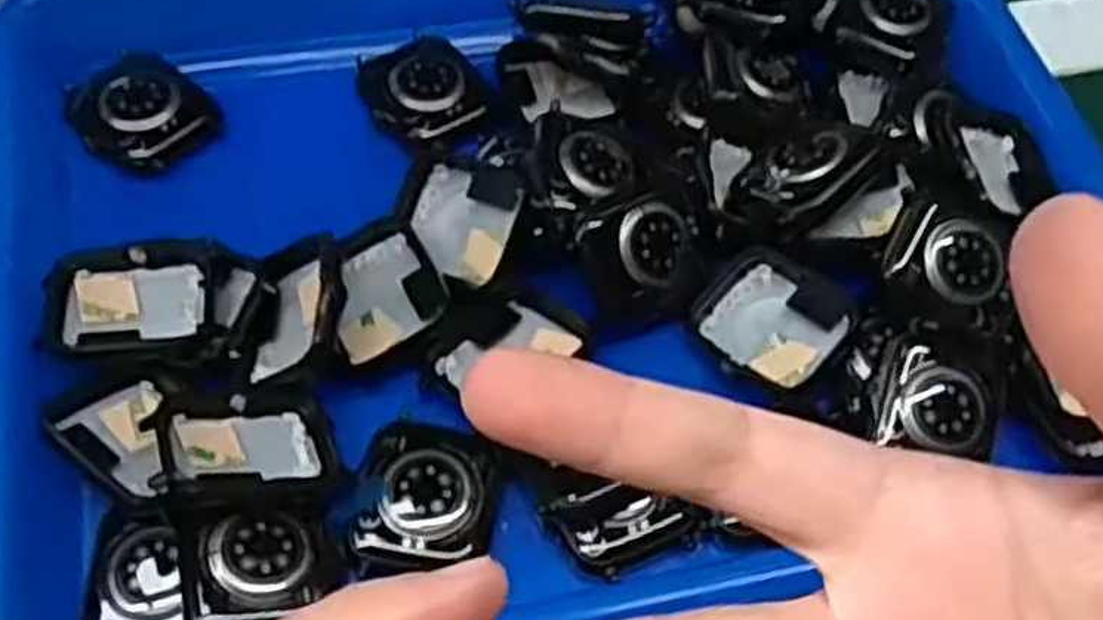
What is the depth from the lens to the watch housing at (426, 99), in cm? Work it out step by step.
Edge pixels: (371, 118), (482, 75)
Actual span across the view ≈ 3.9 cm
Span in the image = √((482 - 371)² + (118 - 75)²) = 119 px
Focal length ≈ 1080 px
Distance = focal length × actual span / span in the image = 1080 × 3.9 / 119 = 35.4 cm
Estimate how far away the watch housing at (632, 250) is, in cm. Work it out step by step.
Edge pixels: (640, 195), (640, 323)
Actual span across the view ≈ 3.7 cm
Span in the image = 323 - 195 = 128 px
Distance = focal length × actual span / span in the image = 1080 × 3.7 / 128 = 31.2 cm
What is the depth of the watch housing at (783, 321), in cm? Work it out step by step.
Edge pixels: (718, 275), (824, 366)
Actual span across the view ≈ 4.0 cm
Span in the image = √((824 - 718)² + (366 - 275)²) = 140 px
Distance = focal length × actual span / span in the image = 1080 × 4.0 / 140 = 30.9 cm
